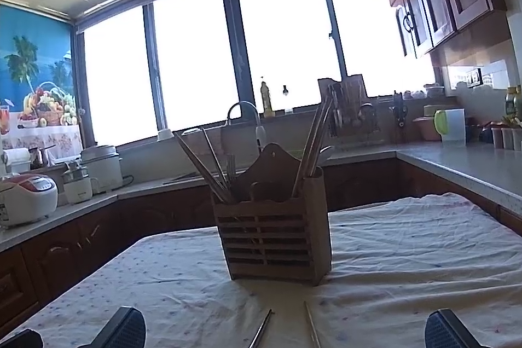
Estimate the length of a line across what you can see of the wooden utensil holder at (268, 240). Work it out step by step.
Physical span: about 15.9 cm
Opposite edges: (223, 251), (328, 223)
Span in the image = sqrt((328 - 223)^2 + (251 - 223)^2) = 109 px
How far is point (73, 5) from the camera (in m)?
1.905
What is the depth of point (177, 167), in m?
2.156
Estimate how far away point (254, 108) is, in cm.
190.3
